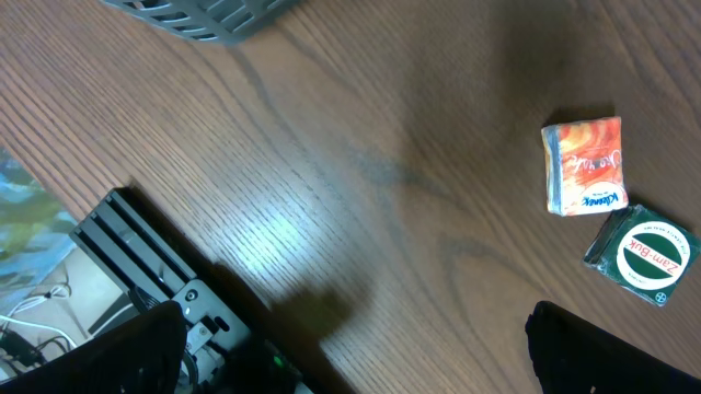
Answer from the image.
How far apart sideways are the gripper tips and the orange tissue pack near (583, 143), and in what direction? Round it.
0.18 m to the right, approximately.
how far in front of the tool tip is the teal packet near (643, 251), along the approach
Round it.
0.16 m.
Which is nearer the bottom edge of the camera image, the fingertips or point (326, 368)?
Point (326, 368) is nearer the bottom of the camera image than the fingertips.
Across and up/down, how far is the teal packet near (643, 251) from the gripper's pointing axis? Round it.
Go 0.23 m to the right and 0.09 m down.
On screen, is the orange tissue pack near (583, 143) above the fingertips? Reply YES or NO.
YES.
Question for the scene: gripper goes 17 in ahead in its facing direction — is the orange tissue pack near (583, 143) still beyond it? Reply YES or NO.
NO
